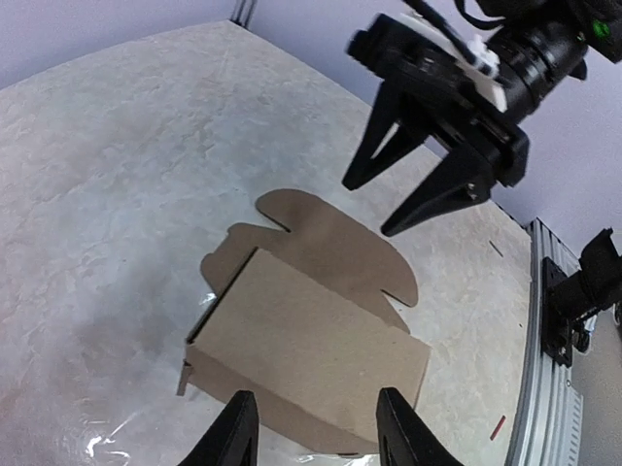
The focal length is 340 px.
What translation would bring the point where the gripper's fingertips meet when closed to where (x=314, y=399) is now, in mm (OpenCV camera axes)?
(0, 21, 43)

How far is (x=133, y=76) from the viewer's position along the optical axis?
370 mm

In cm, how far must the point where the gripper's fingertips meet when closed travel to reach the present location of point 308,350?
5.3

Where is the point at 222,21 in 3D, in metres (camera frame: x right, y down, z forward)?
(-0.173, -0.407, 0.558)

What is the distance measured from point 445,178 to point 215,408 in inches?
8.13

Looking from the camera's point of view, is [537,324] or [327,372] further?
[537,324]

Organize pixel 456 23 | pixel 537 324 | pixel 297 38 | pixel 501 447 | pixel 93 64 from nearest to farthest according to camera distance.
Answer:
pixel 501 447 → pixel 93 64 → pixel 537 324 → pixel 456 23 → pixel 297 38

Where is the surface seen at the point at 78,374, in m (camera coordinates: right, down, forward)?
(-0.156, 0.094, 0.179)

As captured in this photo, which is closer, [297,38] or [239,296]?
[239,296]

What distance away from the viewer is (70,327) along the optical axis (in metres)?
0.193

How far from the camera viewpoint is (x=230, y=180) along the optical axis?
0.331 m

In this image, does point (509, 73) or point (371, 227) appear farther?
point (371, 227)

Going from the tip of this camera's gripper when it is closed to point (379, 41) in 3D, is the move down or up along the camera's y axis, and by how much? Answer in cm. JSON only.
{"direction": "up", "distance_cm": 12.5}

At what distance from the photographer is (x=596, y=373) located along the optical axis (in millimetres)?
386

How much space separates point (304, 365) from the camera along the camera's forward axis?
144 millimetres

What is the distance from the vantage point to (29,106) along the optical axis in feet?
0.910

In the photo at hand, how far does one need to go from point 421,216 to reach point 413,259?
17.7 cm

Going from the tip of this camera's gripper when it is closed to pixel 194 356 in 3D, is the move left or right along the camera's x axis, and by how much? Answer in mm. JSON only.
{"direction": "left", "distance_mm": 55}

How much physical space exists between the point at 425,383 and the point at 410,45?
10.71 inches

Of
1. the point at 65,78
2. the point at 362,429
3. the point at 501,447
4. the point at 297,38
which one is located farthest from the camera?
the point at 297,38

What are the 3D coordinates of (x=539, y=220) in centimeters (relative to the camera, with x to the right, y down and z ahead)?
(45.8, -2.6, 58.7)

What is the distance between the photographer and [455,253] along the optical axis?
40.5 cm

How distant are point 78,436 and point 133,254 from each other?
14.4 cm

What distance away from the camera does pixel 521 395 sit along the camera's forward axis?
312 mm

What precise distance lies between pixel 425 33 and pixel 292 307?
0.434 ft

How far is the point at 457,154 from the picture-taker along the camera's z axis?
0.574 feet

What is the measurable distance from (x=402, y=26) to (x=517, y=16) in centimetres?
13.4
